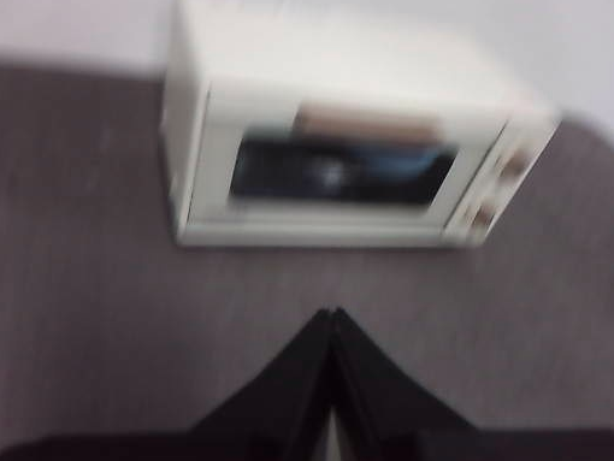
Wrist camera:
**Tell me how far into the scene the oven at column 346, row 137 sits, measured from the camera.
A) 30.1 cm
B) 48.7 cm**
B

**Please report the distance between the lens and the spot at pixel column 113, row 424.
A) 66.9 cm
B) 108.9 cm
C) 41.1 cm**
C

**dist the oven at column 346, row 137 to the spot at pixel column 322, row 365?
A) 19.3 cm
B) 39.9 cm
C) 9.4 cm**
B

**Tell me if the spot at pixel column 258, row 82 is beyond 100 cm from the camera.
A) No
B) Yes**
A

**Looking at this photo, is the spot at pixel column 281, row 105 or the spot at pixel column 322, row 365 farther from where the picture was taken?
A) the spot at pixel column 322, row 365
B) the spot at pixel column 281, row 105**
B

